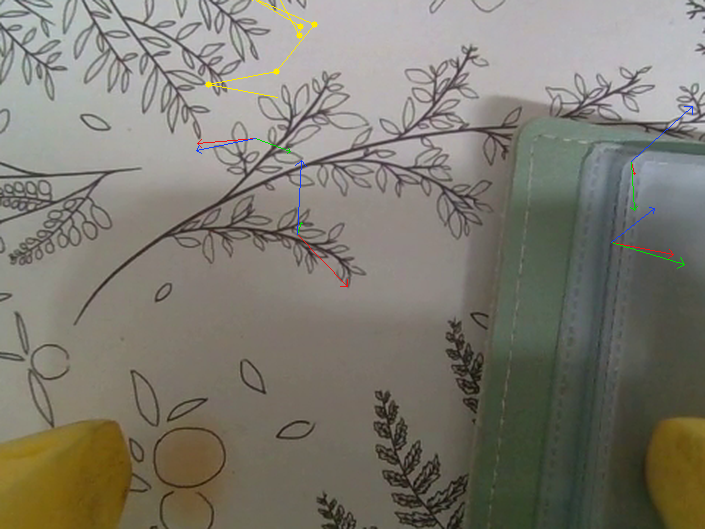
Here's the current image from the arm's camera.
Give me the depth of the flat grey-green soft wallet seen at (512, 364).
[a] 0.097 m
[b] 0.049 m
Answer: [a] 0.097 m
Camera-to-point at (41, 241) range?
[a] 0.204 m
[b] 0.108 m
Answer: [b] 0.108 m
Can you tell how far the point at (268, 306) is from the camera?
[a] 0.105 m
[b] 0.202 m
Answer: [a] 0.105 m
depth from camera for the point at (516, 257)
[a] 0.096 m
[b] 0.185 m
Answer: [a] 0.096 m
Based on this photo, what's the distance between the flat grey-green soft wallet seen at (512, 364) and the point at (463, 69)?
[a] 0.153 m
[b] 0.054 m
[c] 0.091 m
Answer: [b] 0.054 m
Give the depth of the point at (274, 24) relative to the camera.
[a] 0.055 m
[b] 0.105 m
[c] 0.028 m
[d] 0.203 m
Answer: [b] 0.105 m
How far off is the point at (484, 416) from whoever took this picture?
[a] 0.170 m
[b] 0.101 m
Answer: [b] 0.101 m
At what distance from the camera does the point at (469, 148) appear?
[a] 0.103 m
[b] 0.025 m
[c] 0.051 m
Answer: [a] 0.103 m
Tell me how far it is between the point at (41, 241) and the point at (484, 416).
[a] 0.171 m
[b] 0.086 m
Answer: [b] 0.086 m
